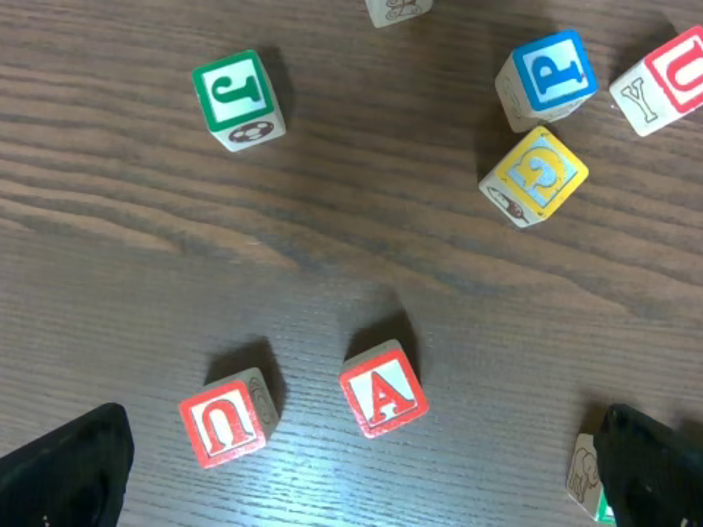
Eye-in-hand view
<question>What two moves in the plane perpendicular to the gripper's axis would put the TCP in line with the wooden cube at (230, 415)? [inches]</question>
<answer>2.1 in left; 2.8 in down.</answer>
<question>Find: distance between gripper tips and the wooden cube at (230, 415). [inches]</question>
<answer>4.7 in.</answer>
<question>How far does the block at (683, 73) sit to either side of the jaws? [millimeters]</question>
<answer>138 mm right.</answer>
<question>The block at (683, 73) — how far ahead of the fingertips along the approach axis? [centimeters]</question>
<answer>14.6 cm.</answer>
